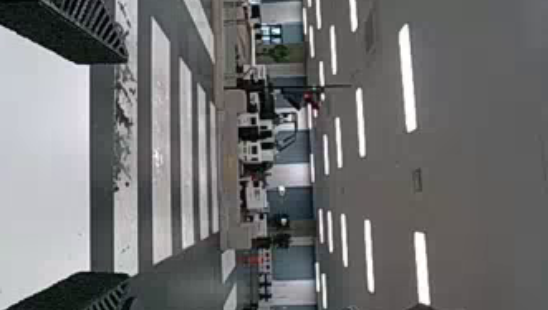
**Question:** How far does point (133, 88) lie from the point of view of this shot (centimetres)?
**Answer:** Somewhere near 277.9 cm.

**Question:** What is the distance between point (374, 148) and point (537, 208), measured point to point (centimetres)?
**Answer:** It's about 363.1 cm.

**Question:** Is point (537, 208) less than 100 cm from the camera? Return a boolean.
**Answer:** False

